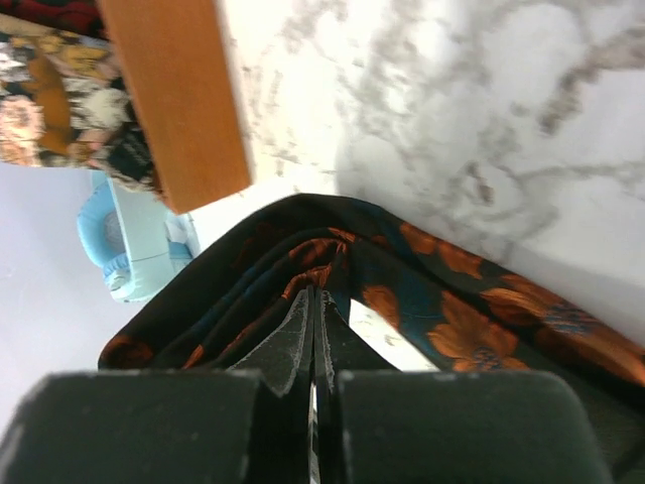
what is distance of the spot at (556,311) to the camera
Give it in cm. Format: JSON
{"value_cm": 10.0}
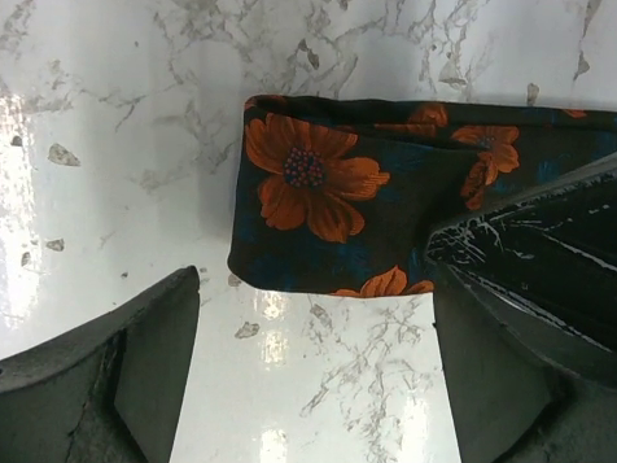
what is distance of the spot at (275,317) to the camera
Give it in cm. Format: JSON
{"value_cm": 23.2}
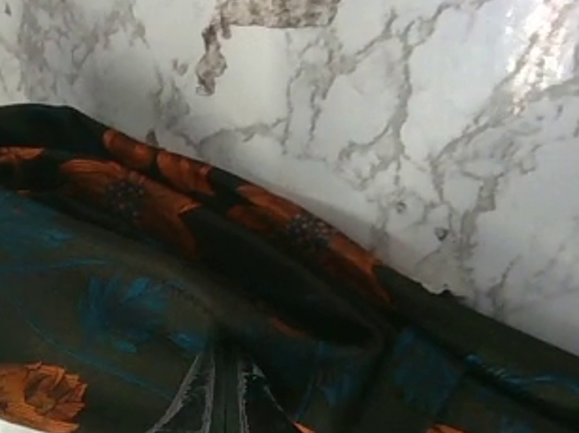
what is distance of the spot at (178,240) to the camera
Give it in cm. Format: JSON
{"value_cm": 14.5}
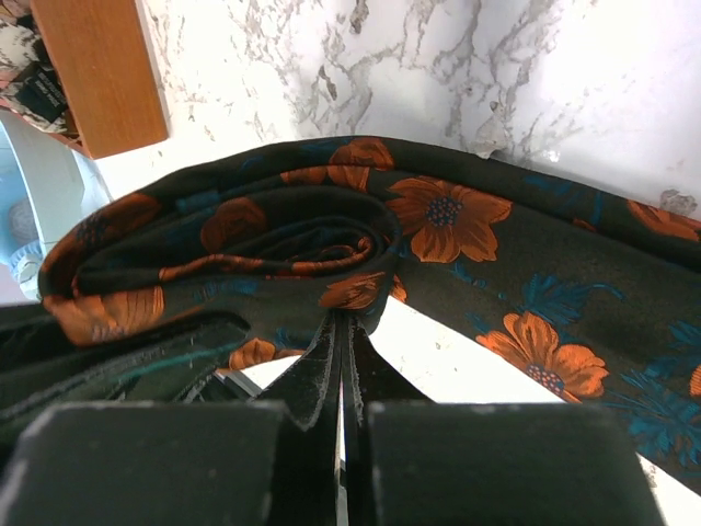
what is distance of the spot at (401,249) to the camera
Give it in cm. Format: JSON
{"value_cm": 14.2}
